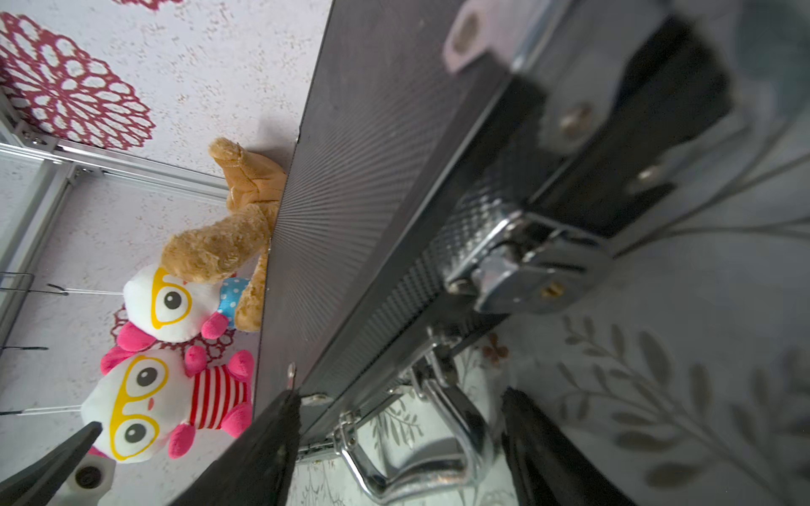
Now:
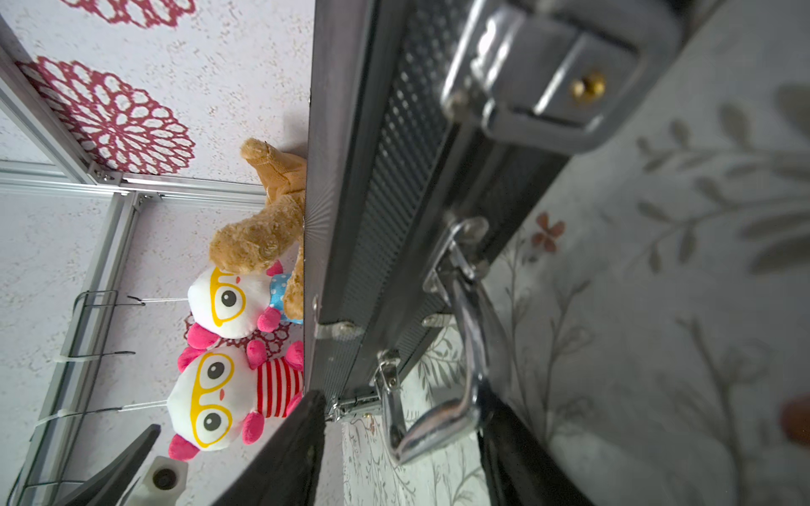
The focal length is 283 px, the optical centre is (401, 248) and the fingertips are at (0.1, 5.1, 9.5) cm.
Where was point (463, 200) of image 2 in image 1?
[445, 321]
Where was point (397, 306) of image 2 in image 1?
[370, 382]
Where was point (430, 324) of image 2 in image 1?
[394, 392]
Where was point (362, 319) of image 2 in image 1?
[335, 392]
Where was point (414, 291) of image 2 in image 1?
[388, 374]
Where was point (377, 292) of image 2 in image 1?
[356, 375]
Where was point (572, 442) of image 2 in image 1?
out of view
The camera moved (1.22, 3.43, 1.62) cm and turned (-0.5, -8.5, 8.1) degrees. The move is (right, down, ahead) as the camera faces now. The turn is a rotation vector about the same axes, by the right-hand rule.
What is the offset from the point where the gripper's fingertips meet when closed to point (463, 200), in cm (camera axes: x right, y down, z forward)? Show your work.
In image 1: (445, 321)
Lens distortion: small, but non-square pixels can throw off triangulation
Depth by eye ≈ 7.8 cm
Right of the camera = (x - centre x) × depth / focal length = (463 - 401) × 7.8 / 283 = 1.7 cm
Down from the camera = (y - centre y) × depth / focal length = (200 - 248) × 7.8 / 283 = -1.3 cm
Offset = (right, down, depth) - fingertips = (1.7, -1.3, 7.8) - (0.1, 5.1, 9.5) = (1.6, -6.4, -1.7) cm
Between the fingers? no
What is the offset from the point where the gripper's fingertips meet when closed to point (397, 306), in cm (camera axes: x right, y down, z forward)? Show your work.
In image 1: (370, 382)
Lens distortion: small
Without the rotation = (370, 382) rotated by (0.5, 8.5, -8.1) degrees = (431, 379)
Shift in y = 379 - 306 = 73 px
Pixels from centre = 379 - 248 = 131 px
Depth = (focal length × move down - pixels from centre × move ahead) / shift = (283 × 3.43 - 131 × 1.62) / 73 = (970.69 - 212.22) / 73 = 758.47 / 73 = 10.4 cm
Right of the camera = (x - centre x) × depth / focal length = (397 - 401) × 10.4 / 283 = -0.1 cm
Down from the camera = (y - centre y) × depth / focal length = (306 - 248) × 10.4 / 283 = 2.1 cm
Offset = (right, down, depth) - fingertips = (-0.1, 2.1, 10.4) - (0.1, 5.1, 9.5) = (-0.2, -3.0, 0.9) cm
Between the fingers? no
